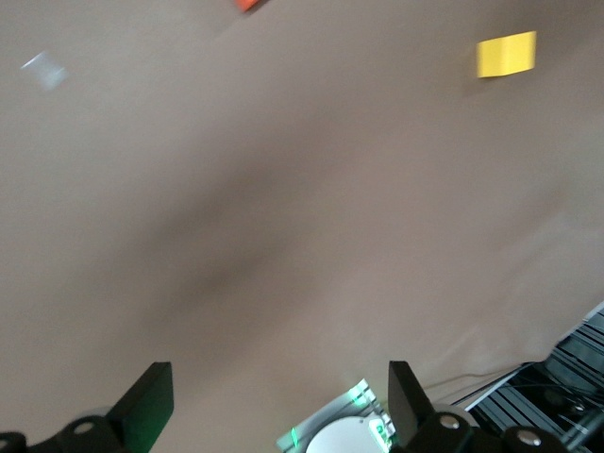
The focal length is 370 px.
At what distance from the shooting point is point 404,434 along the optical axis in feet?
0.408

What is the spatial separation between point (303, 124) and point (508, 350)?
653 mm

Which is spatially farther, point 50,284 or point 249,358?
point 249,358

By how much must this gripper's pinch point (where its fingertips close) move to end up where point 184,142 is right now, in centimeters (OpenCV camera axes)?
(-13.6, -17.0, 27.8)

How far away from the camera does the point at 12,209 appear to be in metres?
0.407

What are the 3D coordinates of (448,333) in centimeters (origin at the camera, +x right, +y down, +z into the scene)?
(27.4, 19.6, 69.4)

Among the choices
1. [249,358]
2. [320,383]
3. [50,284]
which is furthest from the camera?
[320,383]

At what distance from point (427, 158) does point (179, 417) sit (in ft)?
1.814

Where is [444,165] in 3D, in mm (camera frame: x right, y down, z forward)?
(218, -102, 573)

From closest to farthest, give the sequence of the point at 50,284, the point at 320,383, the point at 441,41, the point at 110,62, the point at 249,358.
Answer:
1. the point at 110,62
2. the point at 50,284
3. the point at 441,41
4. the point at 249,358
5. the point at 320,383

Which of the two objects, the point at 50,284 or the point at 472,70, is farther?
the point at 472,70

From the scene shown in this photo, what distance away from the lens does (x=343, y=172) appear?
0.522m

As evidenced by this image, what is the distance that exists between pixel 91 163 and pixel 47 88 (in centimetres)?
8.5

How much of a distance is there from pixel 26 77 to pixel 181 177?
0.181 m

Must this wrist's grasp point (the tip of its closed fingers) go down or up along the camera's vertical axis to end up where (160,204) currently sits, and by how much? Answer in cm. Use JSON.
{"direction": "up", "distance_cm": 9.5}

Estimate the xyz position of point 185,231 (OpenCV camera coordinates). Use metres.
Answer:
(-0.156, 0.001, 0.476)

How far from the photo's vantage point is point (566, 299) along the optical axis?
0.780m

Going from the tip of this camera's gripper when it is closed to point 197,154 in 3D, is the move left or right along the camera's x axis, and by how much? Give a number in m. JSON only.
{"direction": "left", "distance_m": 0.123}

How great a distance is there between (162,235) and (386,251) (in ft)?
1.104

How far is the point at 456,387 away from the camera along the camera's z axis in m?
0.751

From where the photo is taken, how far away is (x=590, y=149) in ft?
2.180

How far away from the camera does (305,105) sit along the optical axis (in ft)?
1.560

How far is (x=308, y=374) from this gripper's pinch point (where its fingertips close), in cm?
48.6

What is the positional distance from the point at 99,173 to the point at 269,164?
20.3 centimetres

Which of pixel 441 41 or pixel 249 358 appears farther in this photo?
pixel 249 358

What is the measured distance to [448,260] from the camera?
0.637 metres

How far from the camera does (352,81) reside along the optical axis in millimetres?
486
